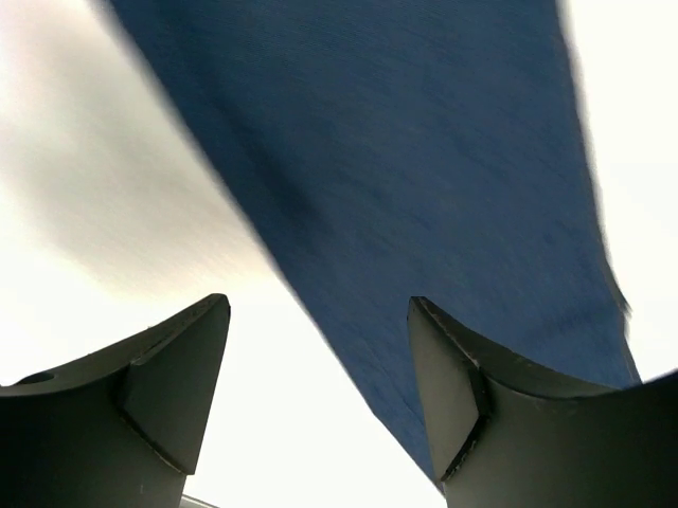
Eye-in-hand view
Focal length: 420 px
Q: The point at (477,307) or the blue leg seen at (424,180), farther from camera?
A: The point at (477,307).
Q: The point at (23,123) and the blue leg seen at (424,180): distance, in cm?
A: 17.3 cm.
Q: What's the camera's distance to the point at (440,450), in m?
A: 0.105 m.
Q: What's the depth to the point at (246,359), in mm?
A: 254 mm.
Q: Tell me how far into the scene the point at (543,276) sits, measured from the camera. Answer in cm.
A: 25.3 cm.
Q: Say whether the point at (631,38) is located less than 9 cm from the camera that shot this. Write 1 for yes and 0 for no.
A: 0
